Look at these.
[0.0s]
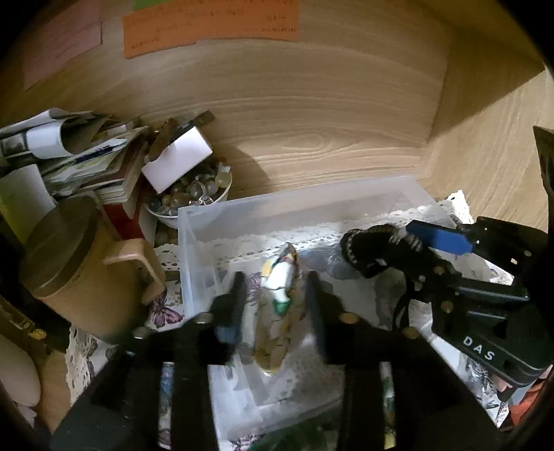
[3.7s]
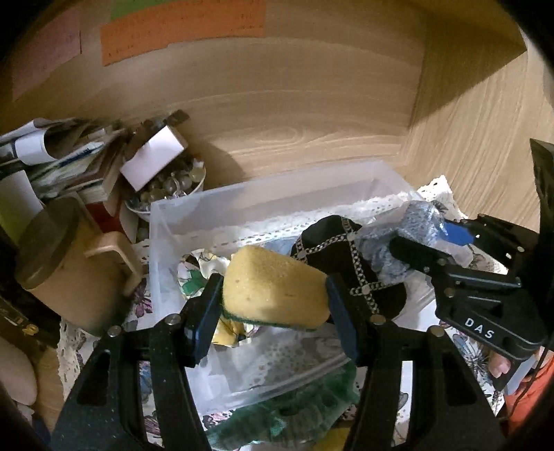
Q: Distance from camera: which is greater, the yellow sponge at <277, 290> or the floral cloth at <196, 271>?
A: the floral cloth
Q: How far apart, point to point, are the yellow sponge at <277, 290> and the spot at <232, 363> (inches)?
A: 4.1 inches
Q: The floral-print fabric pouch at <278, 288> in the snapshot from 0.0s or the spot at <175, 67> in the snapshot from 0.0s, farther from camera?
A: the spot at <175, 67> in the snapshot from 0.0s
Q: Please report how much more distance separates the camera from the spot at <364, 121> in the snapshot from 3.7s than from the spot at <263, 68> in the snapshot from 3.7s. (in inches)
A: 4.2 inches
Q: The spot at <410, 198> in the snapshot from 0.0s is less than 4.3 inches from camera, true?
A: no
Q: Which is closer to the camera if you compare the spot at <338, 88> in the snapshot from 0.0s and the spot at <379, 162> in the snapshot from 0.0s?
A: the spot at <338, 88> in the snapshot from 0.0s
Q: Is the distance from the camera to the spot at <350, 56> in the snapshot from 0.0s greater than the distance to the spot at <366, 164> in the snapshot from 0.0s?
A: no
